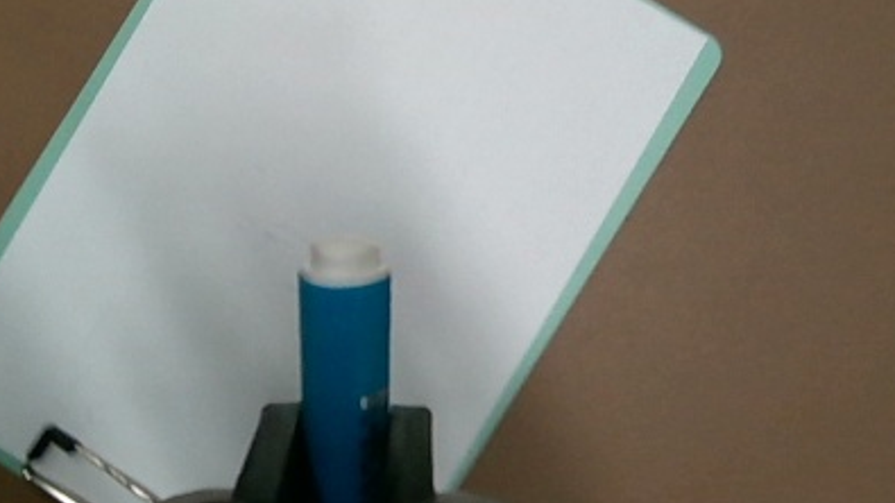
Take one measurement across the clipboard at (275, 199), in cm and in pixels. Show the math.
Physical size ≈ 22.2 cm
Opposite edges: (87, 82), (535, 362)
Size in the image = √((535 - 87)² + (362 - 82)²) = 528 px
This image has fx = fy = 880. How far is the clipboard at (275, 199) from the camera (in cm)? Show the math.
Depth = focal length × physical size / size in the image = 880 × 22.2 / 528 = 37.0 cm
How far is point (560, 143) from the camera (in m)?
0.364
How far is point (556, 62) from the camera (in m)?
0.365
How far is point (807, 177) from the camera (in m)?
0.361
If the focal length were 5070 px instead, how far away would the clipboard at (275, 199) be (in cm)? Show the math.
Depth = focal length × physical size / size in the image = 5070 × 22.2 / 528 = 213.2 cm
